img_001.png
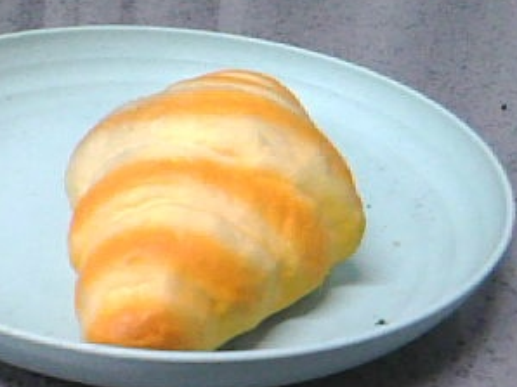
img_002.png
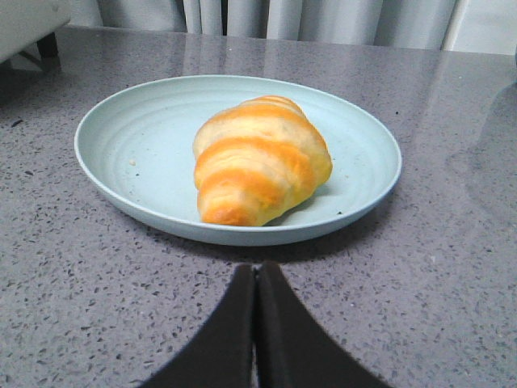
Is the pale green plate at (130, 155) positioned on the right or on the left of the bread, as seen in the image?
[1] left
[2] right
[1]
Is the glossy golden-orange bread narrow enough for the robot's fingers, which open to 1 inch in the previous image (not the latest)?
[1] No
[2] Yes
[1]
